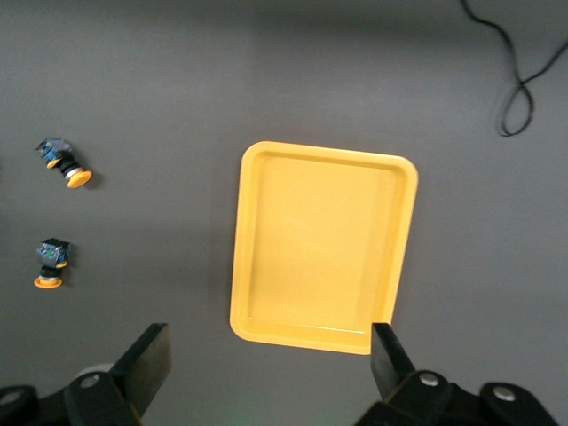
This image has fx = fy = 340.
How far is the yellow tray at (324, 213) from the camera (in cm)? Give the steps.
Actual span ≈ 33.2 cm
Opposite edges: (309, 347), (332, 149)
Apparent span = √((332 - 309)² + (347 - 149)²) = 199 px
Distance from the camera = focal length · actual span / apparent span = 340 · 33.2 / 199 = 56.7 cm
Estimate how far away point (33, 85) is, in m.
0.542
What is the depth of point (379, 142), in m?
0.529
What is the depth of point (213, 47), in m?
0.514
